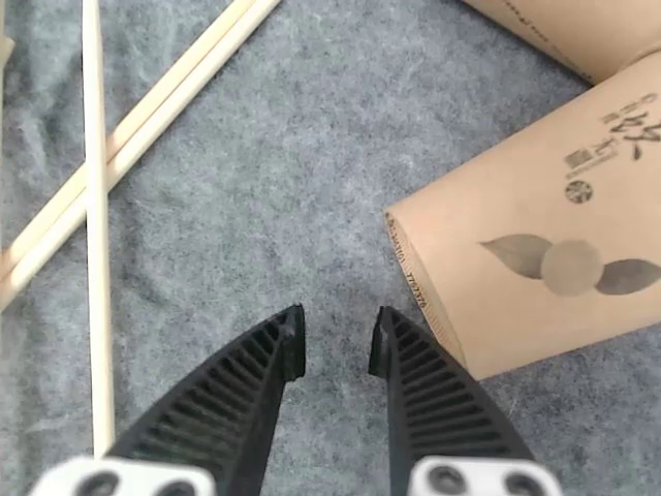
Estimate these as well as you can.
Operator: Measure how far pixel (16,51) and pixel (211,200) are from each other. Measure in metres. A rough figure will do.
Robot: approx. 0.08 meters
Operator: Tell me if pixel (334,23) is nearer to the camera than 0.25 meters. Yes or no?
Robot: yes
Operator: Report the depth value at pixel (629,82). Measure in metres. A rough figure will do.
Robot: approx. 0.11 meters
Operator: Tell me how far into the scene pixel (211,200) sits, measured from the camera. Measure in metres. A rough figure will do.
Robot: approx. 0.16 meters
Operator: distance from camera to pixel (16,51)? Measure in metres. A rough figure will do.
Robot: approx. 0.16 meters
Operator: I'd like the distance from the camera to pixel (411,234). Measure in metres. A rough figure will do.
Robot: approx. 0.11 meters
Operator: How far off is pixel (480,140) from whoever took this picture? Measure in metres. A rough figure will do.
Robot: approx. 0.17 meters
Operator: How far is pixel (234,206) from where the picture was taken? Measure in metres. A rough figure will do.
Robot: approx. 0.16 meters
